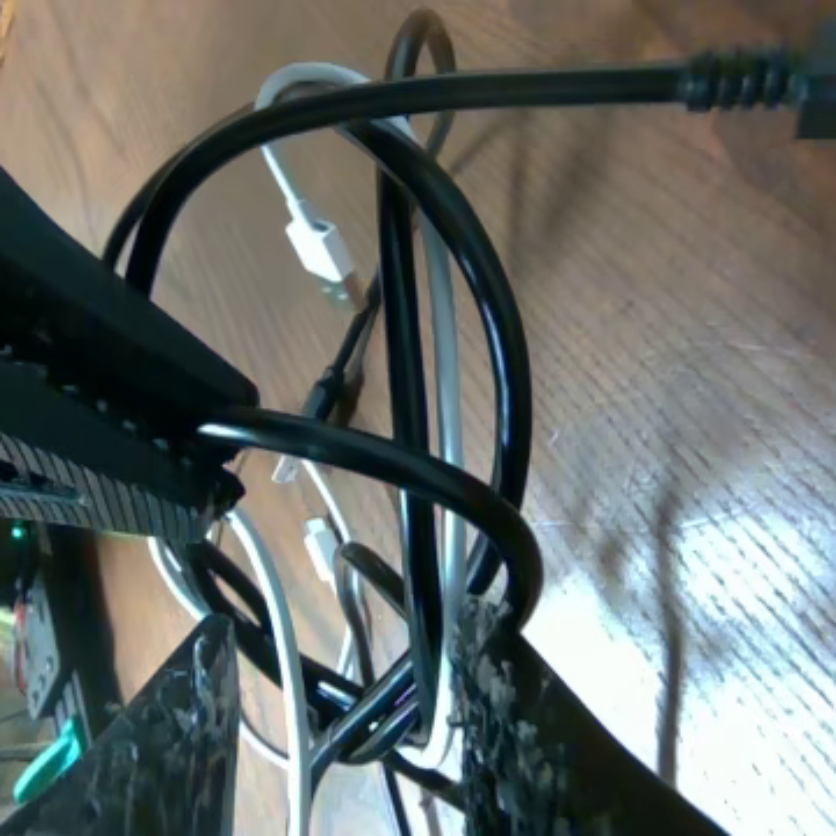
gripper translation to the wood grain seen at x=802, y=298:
right by 9.3 cm, up by 3.1 cm and forward by 7.2 cm
